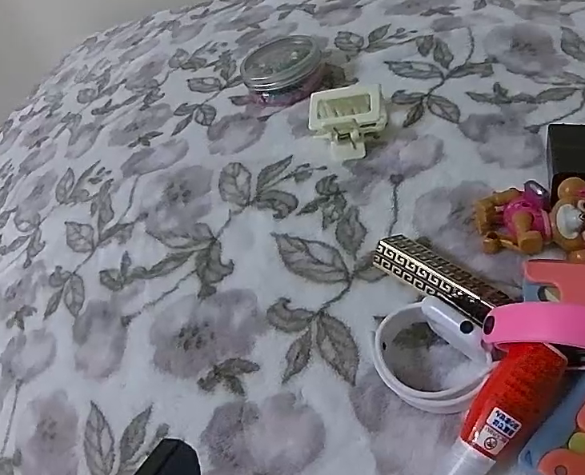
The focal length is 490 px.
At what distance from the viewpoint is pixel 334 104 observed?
1.125 feet

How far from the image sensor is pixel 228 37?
1.768 feet

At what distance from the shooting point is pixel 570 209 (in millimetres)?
211

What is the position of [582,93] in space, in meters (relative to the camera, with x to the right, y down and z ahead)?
(0.202, -0.113, 0.302)

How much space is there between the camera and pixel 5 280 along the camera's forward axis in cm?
40.1

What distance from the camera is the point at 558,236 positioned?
0.218 metres

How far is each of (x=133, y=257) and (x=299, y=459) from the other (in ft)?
0.650

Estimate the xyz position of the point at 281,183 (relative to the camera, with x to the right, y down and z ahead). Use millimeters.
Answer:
(-8, -37, 335)

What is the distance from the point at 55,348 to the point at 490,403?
290mm

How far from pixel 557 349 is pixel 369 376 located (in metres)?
0.091

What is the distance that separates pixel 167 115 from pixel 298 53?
0.145 metres

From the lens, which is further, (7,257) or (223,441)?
(7,257)

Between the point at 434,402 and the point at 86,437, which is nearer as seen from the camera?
the point at 434,402

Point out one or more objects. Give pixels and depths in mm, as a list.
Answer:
- tin [283,70]: 382 mm
- clip [347,114]: 349 mm

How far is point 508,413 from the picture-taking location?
170 mm

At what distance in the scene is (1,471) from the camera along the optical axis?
0.890ft

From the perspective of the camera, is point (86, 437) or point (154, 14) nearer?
point (86, 437)

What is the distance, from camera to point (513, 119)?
11.99 inches
